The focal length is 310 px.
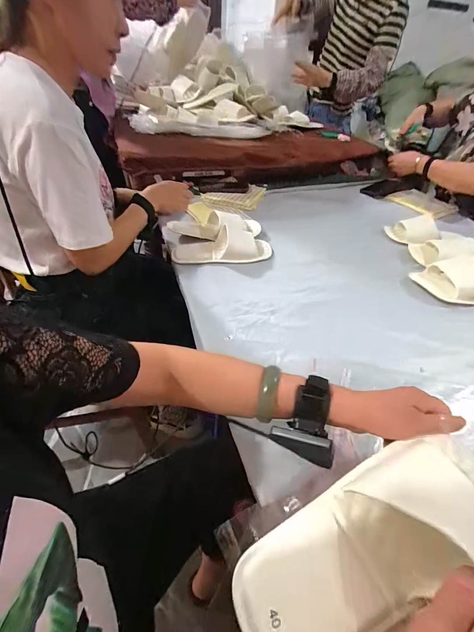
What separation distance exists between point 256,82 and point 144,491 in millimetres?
1683

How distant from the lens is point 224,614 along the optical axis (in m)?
0.78

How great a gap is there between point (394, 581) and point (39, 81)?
75.7 cm

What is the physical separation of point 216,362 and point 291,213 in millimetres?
760

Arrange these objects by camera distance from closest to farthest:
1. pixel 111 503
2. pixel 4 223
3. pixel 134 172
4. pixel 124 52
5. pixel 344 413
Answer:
pixel 344 413
pixel 111 503
pixel 4 223
pixel 134 172
pixel 124 52

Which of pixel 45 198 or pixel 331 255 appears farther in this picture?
pixel 331 255

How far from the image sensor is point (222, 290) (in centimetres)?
64.6

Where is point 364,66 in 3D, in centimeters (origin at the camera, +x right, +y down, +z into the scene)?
(57.5, -113.0, 138.2)

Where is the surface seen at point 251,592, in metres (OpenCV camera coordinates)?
(0.011, 0.215, 0.237)

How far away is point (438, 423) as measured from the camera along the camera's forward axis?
32.2 cm

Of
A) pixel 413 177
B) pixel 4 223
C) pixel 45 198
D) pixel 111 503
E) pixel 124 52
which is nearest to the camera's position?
pixel 111 503

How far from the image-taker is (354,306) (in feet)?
2.03

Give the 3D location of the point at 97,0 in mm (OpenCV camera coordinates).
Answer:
(-217, -493, 476)

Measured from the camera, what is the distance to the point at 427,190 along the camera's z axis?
3.809 feet

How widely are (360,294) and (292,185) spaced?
66.9 centimetres

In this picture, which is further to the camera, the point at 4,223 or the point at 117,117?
the point at 117,117

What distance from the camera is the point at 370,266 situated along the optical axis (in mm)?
754

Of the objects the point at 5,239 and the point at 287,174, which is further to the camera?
the point at 287,174

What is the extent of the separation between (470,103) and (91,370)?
1.67m

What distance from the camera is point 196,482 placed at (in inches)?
19.99

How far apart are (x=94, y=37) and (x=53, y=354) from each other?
59.1cm

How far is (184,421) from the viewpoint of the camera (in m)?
1.11

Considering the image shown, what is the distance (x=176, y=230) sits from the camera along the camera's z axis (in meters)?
0.81
